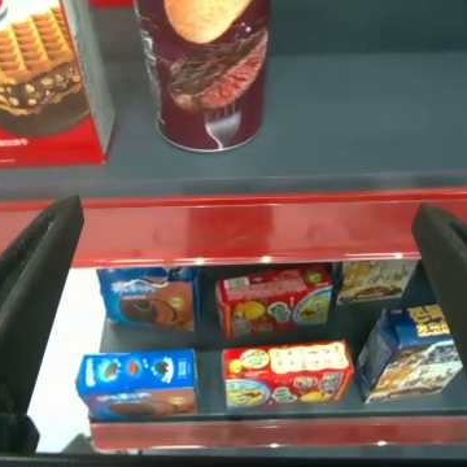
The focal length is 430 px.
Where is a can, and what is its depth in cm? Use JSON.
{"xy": [204, 34], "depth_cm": 19.2}
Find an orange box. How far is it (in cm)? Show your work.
Location: (279, 375)
Edges: (224, 379), (353, 369)
Apparent size = sqrt((353 - 224)^2 + (379 - 369)^2) = 129 px
True size ≈ 14.4 cm
Depth = focal length * true size / apparent size = 430 * 14.4 / 129 = 48.0 cm
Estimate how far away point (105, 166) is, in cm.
23.7
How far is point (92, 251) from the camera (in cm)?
23.6
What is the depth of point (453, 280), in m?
0.106
